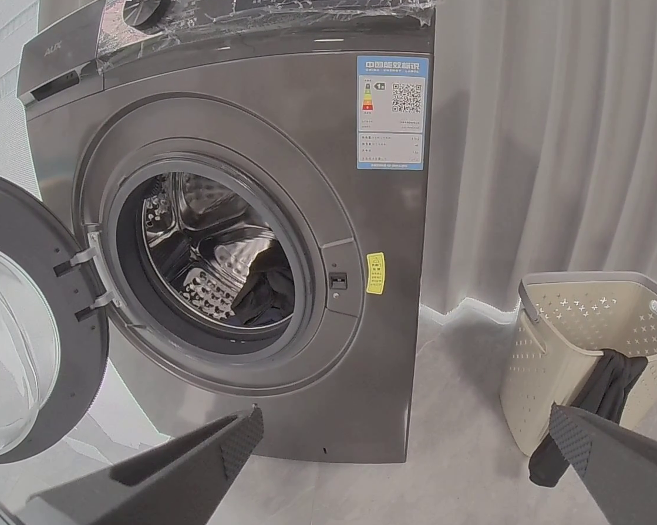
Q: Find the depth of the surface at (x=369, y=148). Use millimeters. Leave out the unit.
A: 288
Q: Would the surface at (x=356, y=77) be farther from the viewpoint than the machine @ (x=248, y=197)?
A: No.
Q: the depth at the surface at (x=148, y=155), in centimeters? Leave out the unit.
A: 34.7
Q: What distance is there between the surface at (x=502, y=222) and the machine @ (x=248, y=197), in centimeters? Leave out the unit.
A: 81.8
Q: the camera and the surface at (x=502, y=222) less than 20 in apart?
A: No.
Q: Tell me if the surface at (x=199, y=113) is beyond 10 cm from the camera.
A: Yes.
